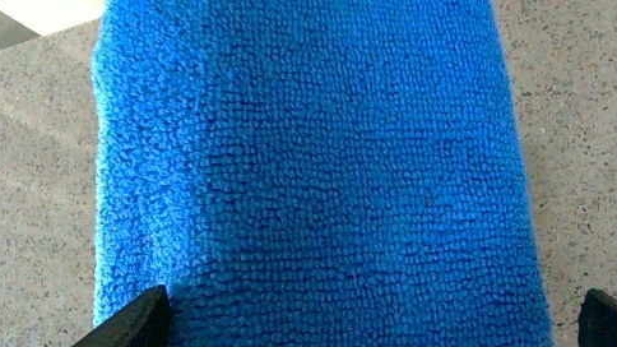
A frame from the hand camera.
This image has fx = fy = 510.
Which vertical adjustment, up or down in the camera picture, aims the jaws straight at the towel at column 310, row 161?
up
Report the distance the towel at column 310, row 161 lies ahead of the fingertips along the gripper's heading. A rough figure will do.
2 centimetres
Which side of the fingers is the towel at column 310, row 161 on, and how far over? A rough figure will do.
1 centimetre to the left
